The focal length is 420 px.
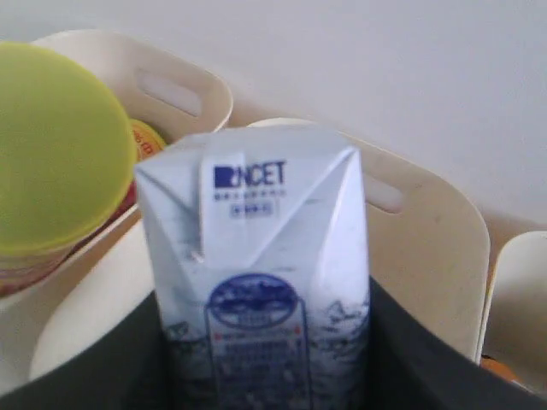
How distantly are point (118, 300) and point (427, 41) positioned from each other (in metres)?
0.23

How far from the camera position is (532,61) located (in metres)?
0.23

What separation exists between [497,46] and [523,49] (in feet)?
0.04

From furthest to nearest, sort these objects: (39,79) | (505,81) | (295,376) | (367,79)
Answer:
(367,79) → (505,81) → (39,79) → (295,376)

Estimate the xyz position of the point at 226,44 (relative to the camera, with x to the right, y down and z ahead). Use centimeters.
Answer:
(-3.6, -11.3, 33.6)

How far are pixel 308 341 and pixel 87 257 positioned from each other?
0.18 metres

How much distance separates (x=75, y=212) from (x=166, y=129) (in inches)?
11.21

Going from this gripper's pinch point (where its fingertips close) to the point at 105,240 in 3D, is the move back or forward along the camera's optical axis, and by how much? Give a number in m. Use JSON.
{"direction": "forward", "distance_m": 0.110}

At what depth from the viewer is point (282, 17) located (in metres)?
0.30

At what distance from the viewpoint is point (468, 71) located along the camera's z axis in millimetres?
252

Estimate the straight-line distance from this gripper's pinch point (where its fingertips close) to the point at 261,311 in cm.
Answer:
4.5

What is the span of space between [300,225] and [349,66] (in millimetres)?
238

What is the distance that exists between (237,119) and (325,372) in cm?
31.8

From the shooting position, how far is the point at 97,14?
1.287ft

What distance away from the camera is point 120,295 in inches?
9.44

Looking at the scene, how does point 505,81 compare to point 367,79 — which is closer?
point 505,81

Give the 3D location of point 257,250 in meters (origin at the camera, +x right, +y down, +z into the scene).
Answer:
(-0.003, 0.011, 0.075)

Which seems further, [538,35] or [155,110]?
[155,110]

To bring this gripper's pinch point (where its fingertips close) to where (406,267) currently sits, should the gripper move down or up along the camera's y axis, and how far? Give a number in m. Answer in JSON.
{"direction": "down", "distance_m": 0.030}

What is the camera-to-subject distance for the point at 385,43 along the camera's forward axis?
0.27 metres

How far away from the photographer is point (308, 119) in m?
0.33

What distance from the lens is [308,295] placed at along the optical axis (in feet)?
0.25

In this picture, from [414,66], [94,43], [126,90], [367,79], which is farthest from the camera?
[126,90]

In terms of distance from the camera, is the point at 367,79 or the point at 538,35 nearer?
the point at 538,35

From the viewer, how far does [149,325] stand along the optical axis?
82 millimetres

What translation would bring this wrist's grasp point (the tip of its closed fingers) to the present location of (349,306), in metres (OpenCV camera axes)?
(0.015, -0.009, -0.040)

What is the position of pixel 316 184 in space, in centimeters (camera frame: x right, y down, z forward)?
(0.8, -0.1, 7.5)
